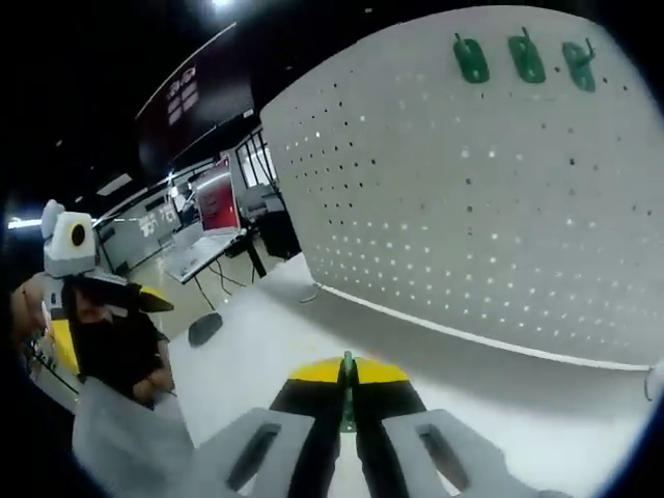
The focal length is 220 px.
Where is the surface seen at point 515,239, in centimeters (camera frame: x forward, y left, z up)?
(15.8, -15.7, 1.5)

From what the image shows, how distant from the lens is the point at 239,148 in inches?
207.91

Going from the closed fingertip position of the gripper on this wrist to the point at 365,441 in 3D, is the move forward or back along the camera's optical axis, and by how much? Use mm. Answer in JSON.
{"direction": "back", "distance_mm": 82}

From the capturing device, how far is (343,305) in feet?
1.288

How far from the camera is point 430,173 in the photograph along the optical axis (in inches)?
7.48

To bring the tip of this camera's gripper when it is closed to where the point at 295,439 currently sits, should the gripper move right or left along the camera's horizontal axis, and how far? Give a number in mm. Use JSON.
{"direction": "left", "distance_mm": 26}

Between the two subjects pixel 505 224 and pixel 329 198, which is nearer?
pixel 505 224

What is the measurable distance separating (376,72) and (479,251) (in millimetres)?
210

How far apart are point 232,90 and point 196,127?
0.545 feet

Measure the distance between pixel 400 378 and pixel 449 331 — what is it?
0.233m

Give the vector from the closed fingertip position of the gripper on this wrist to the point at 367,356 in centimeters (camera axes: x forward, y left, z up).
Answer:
(15.2, -2.0, -8.4)

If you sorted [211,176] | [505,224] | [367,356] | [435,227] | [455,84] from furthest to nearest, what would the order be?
[211,176] → [367,356] → [435,227] → [505,224] → [455,84]

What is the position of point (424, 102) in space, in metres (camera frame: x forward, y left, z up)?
(0.153, -0.072, 0.138)

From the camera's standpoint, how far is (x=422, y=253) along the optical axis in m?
0.244

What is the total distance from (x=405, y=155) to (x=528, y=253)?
155mm

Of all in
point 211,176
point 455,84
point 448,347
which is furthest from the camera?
point 211,176

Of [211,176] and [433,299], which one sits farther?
[211,176]

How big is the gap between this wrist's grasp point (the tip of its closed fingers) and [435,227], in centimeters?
14.8

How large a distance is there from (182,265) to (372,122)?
2.238 feet

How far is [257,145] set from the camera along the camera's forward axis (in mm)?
5303

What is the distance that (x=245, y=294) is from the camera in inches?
20.47

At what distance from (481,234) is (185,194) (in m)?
6.496

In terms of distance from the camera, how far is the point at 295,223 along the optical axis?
0.407 metres

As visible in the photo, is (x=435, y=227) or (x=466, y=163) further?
(x=435, y=227)

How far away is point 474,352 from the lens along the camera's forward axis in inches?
9.01

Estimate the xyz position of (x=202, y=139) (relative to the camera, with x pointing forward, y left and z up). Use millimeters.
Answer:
(481, 419, 342)

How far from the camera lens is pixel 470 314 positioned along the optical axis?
233mm
